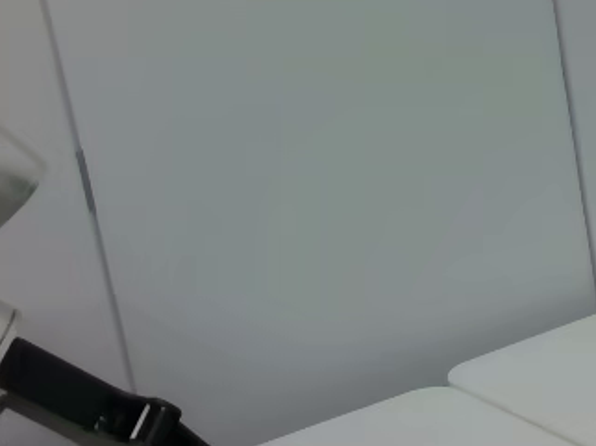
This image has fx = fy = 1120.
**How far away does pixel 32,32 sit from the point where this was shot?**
76.9 centimetres

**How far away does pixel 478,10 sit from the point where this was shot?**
86.8 centimetres

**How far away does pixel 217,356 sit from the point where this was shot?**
85.1 centimetres

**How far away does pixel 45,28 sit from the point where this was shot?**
77.1 centimetres

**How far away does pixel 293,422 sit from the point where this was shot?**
87.5 centimetres

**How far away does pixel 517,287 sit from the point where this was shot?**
92.3 centimetres

